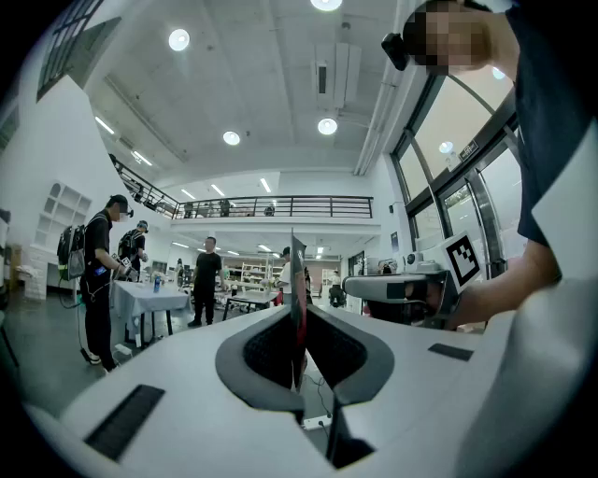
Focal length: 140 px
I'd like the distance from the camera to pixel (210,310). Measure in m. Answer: 2.370 m
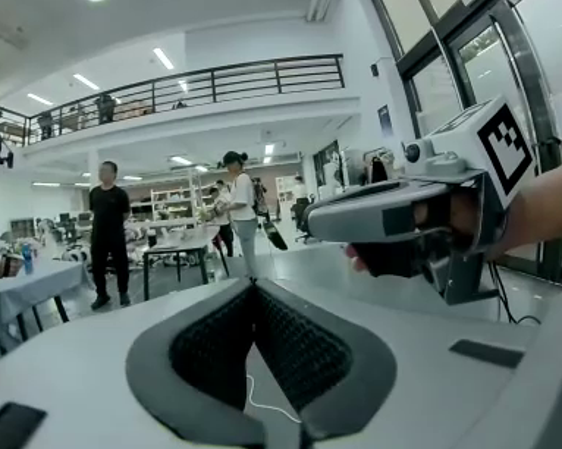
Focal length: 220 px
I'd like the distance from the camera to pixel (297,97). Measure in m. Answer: 3.734 m
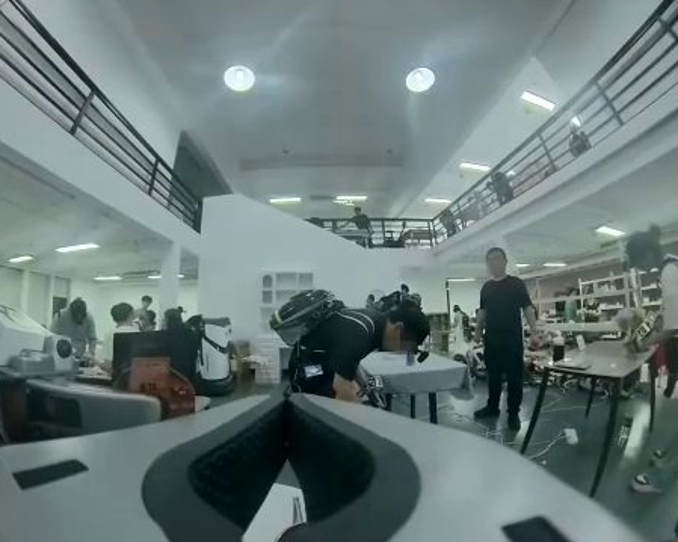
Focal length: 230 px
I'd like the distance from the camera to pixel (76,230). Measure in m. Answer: 2.336 m
